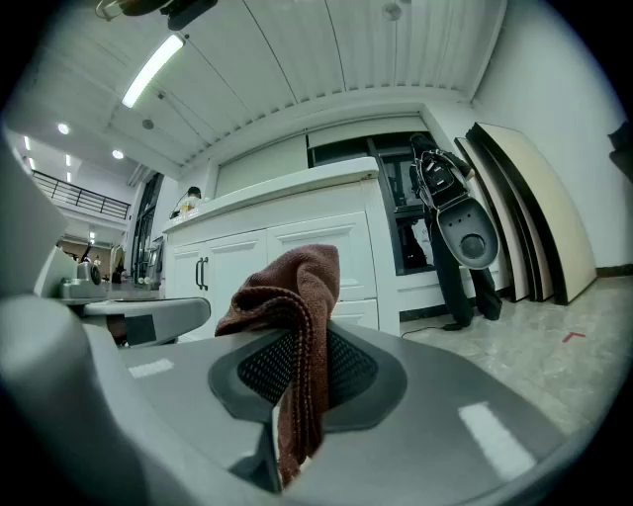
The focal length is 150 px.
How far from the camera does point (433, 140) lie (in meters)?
1.358

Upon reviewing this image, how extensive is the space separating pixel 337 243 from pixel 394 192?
155.5cm

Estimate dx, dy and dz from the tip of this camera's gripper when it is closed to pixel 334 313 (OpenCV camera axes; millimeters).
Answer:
(53, 113, 249)

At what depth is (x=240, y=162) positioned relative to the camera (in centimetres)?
215.6

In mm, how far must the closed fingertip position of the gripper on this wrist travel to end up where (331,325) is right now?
21

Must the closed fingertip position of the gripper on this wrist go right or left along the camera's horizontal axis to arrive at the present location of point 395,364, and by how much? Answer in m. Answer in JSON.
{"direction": "right", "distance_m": 0.040}

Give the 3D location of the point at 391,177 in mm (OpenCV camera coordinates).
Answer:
(886, -838, 1566)

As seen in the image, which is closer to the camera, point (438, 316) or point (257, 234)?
point (257, 234)

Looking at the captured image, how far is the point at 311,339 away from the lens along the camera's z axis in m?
0.086

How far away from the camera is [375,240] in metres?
0.359

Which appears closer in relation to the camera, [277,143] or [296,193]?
[296,193]

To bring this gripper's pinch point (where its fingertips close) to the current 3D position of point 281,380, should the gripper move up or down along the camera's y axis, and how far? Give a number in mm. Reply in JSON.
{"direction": "down", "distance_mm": 30}

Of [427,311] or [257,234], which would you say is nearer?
[257,234]

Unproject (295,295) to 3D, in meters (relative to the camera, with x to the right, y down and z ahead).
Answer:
(-0.013, 0.030, 0.091)

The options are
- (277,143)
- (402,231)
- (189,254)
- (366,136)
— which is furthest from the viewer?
(277,143)

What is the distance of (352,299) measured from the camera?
0.353m

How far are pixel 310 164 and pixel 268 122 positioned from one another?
40.48 inches

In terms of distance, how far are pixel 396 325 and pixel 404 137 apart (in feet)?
7.357

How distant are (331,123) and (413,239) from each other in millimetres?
1903

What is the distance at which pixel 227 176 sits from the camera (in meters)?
2.200

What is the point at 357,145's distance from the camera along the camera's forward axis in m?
1.699

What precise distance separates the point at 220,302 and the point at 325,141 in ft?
7.072

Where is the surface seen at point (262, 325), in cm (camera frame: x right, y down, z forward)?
(-3.4, 5.0, 8.6)

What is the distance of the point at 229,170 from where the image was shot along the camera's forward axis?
2.210 meters

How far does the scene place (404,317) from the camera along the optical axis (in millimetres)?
1086

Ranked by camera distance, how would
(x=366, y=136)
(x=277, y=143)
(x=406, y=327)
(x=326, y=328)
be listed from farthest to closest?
(x=277, y=143) → (x=366, y=136) → (x=406, y=327) → (x=326, y=328)

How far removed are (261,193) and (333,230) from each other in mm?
246
